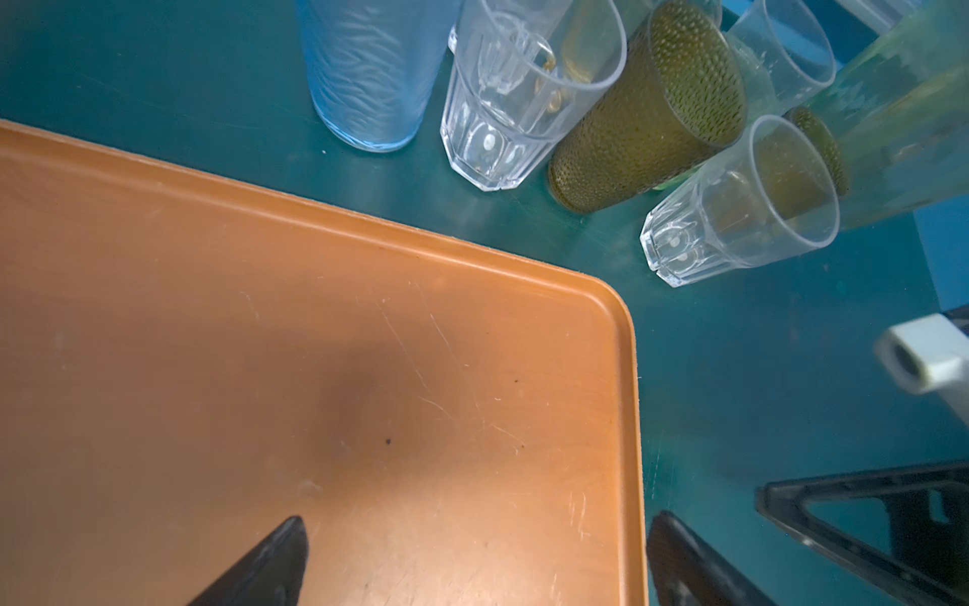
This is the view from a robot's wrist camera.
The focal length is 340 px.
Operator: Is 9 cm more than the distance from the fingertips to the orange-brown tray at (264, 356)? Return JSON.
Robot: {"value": false}
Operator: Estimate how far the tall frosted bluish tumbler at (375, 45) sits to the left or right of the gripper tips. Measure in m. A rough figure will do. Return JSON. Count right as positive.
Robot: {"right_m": -0.04}
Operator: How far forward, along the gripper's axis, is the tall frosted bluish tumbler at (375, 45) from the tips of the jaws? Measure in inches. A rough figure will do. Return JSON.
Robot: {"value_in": 5}
